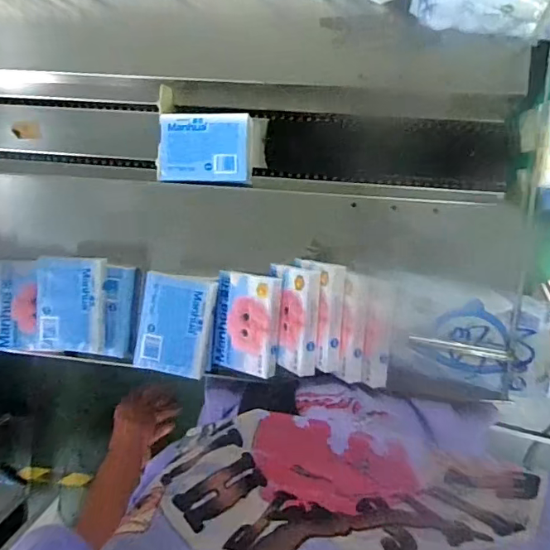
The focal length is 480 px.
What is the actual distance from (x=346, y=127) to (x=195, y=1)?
10.61 inches

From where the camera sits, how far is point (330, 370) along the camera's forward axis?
0.542 meters

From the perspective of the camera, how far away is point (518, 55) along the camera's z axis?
0.552 metres

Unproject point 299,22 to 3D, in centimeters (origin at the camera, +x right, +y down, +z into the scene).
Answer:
(3.3, -33.9, 61.9)

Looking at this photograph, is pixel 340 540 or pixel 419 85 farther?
pixel 419 85

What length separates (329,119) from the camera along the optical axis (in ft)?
2.155

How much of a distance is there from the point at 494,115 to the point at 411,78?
0.117 meters

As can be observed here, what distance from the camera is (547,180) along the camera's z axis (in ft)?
1.605

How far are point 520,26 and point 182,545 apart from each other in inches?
23.62

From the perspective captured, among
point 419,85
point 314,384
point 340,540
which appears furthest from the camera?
point 419,85

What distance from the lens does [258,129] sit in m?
0.658

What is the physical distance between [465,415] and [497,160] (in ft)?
1.069

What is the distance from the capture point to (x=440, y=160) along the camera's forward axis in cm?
64.1

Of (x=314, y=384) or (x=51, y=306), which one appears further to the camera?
(x=51, y=306)

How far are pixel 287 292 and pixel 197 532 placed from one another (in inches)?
11.06

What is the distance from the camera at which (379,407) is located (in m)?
0.514

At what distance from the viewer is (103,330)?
24.99 inches

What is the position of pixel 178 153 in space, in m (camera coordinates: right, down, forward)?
(-0.126, -0.160, 0.625)

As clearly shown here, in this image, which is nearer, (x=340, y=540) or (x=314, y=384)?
(x=340, y=540)

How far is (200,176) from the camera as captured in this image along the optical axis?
2.034ft

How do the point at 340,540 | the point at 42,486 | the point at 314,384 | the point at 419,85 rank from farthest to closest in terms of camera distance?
the point at 42,486
the point at 419,85
the point at 314,384
the point at 340,540

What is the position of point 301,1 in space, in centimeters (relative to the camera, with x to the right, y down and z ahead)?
(3.5, -35.3, 59.2)

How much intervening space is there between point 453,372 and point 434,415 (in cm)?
5.6
